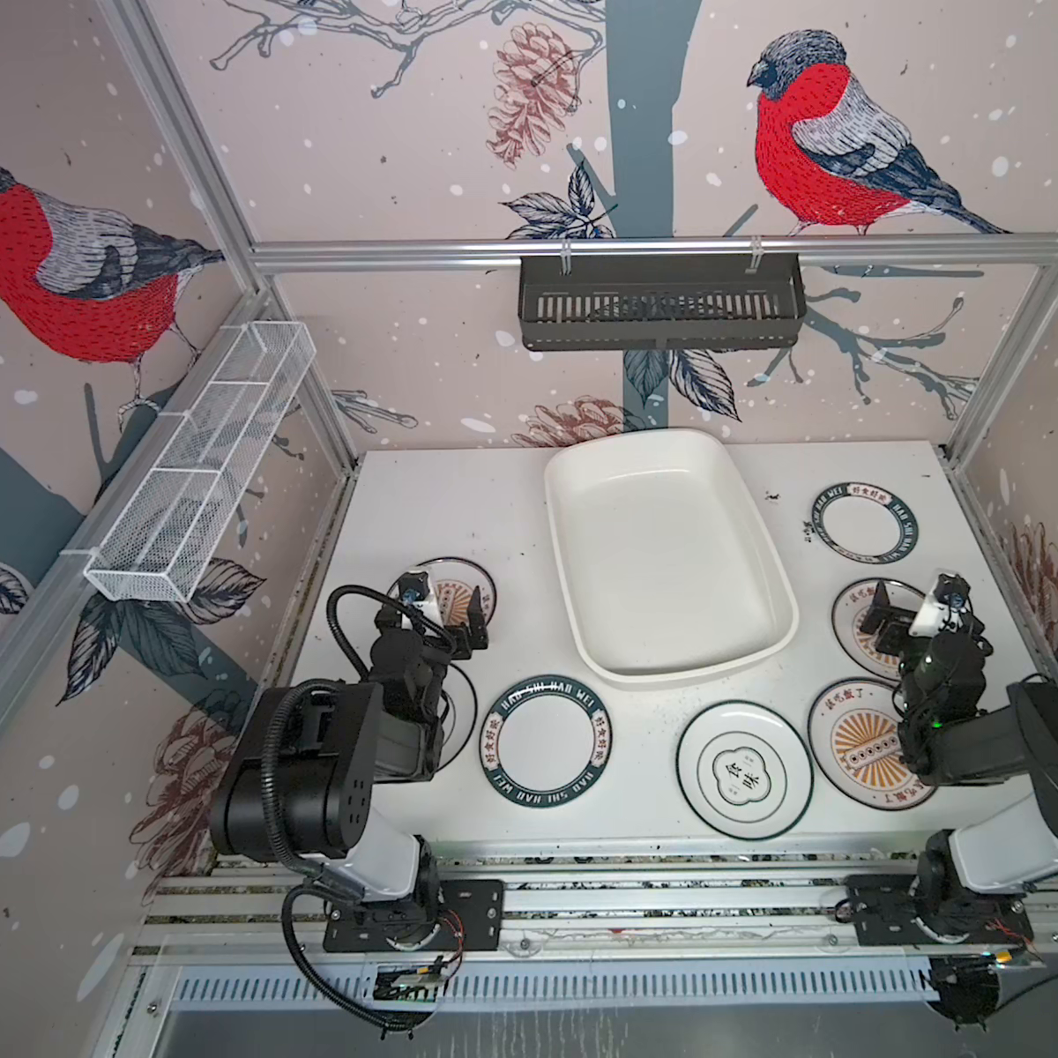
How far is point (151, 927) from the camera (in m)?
0.753
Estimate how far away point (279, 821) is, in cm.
44.9
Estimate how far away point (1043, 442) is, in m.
1.000
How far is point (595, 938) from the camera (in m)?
0.736
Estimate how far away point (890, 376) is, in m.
1.144
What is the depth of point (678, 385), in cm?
117.4
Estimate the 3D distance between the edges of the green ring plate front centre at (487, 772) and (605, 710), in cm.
17.5
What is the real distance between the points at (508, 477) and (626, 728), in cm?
55.1
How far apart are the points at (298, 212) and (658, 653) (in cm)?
81.9
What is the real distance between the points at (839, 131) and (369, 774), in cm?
93.4
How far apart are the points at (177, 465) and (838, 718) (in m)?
0.912
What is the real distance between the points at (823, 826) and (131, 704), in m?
0.847
